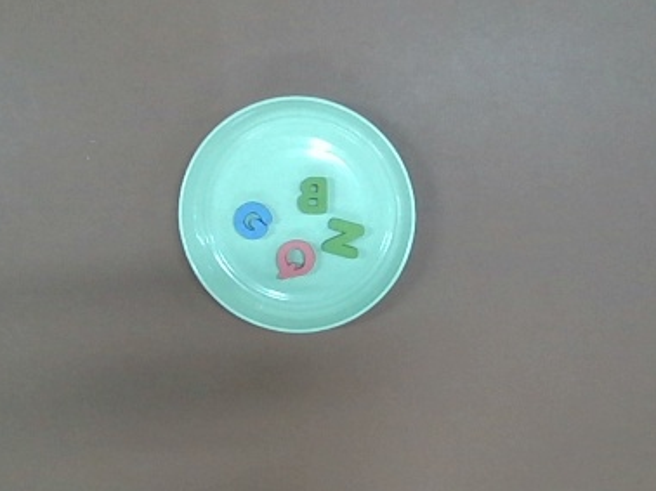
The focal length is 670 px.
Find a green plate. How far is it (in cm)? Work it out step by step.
Pixel: (297, 200)
Endpoints: (179, 215), (413, 215)
Size in the image = 413 - 179 = 234 px
Real size ≈ 19.7 cm
Depth = focal length * real size / size in the image = 670 * 19.7 / 234 = 56.4 cm
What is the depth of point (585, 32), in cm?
55.5
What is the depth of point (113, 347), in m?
0.61
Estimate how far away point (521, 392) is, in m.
0.61
